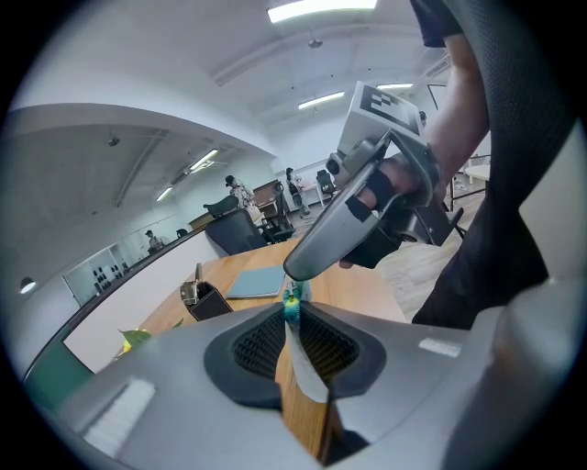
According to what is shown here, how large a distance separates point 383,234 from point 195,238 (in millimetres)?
1092

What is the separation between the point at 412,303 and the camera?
788 millimetres

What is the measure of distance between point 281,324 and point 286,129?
474.9cm

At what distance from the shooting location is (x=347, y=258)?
0.134 metres

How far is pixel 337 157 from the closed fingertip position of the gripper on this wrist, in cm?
14.2

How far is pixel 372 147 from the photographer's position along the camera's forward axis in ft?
0.294

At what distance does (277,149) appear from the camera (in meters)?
3.899

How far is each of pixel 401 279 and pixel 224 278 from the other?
1380mm

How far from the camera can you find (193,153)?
3.194 metres

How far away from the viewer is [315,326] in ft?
0.258

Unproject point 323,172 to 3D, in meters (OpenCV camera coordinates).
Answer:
(0.896, -1.810, 3.869)

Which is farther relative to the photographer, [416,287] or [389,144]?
[416,287]

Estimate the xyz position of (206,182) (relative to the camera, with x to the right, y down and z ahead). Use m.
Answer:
(-3.104, -1.829, 4.354)

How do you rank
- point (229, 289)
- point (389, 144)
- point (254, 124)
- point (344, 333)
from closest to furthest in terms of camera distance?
1. point (344, 333)
2. point (389, 144)
3. point (229, 289)
4. point (254, 124)

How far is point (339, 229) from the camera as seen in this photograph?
0.292 feet

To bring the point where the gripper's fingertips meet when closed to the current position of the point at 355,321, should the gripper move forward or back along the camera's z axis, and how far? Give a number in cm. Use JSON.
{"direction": "back", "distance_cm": 4.2}

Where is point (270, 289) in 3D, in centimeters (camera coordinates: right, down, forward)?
(-7.1, 17.5, 40.7)

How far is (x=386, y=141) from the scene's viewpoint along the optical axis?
78 mm

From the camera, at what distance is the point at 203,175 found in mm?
4270

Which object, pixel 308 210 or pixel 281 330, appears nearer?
pixel 281 330

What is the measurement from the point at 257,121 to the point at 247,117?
0.686 metres

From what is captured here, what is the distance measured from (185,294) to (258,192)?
4.611 metres

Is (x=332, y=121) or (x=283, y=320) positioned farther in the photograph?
(x=332, y=121)

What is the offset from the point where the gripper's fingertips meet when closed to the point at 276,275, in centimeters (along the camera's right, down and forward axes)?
(-6.5, 9.5, 35.5)

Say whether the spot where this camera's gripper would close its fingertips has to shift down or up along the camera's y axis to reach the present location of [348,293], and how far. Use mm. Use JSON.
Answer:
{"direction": "down", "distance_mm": 94}

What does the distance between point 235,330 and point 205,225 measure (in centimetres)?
117.8

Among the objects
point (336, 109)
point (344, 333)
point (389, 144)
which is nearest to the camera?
point (344, 333)
